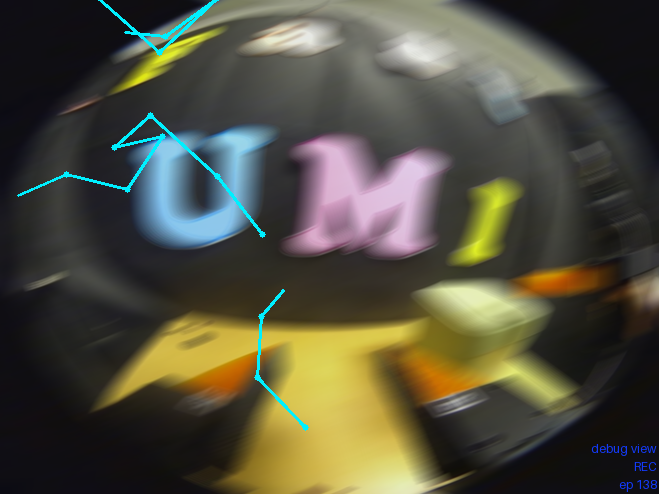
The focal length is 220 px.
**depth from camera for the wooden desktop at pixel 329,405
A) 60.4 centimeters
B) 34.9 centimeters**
B)

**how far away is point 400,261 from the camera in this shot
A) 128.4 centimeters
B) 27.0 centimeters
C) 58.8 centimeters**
C)

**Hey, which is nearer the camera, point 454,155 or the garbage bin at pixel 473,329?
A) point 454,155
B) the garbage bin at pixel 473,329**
B)

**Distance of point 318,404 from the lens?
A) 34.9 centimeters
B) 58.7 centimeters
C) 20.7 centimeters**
A)

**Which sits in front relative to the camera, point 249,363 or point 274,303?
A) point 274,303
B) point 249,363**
B)

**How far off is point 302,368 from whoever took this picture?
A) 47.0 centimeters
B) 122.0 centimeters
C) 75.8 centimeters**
A)

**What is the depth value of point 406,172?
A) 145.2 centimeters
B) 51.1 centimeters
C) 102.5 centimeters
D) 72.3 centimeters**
B)

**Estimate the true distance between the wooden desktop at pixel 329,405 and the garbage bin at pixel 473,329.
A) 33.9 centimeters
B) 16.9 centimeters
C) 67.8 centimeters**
A)

